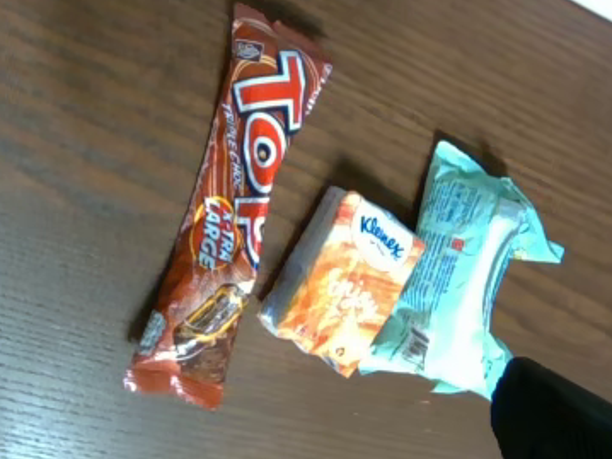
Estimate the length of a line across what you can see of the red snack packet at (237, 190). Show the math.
Physical size ≈ 17.0 cm
Edges: (176, 394), (286, 28)
Size in the image = sqrt((286 - 176)^2 + (394 - 28)^2) = 382 px
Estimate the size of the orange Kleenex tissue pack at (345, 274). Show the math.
Physical size ≈ 7.2 cm
Edges: (303, 348), (382, 211)
Size in the image = sqrt((382 - 303)^2 + (348 - 211)^2) = 158 px
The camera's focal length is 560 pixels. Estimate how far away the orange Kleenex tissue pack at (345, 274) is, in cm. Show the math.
Distance from the camera = focal length * physical size / size in the image = 560 * 7.2 / 158 = 25.5 cm
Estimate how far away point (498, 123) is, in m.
0.300
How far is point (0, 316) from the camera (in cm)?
23.8
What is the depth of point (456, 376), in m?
0.260
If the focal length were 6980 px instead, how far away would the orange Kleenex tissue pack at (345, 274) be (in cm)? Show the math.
Distance from the camera = focal length * physical size / size in the image = 6980 * 7.2 / 158 = 318.1 cm
